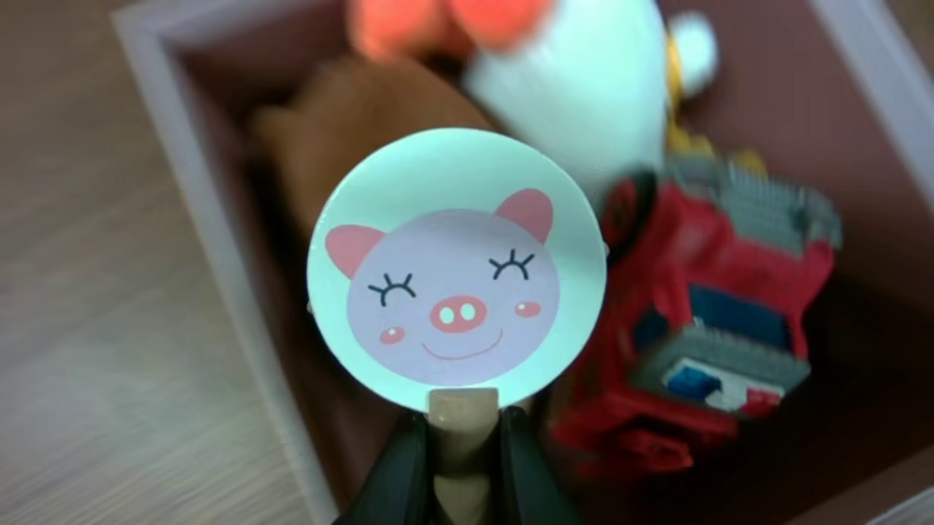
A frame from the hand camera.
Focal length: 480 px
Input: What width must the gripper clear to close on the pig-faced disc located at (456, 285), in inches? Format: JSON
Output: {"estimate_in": 2.1}
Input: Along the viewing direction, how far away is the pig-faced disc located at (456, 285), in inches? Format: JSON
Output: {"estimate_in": 3.3}
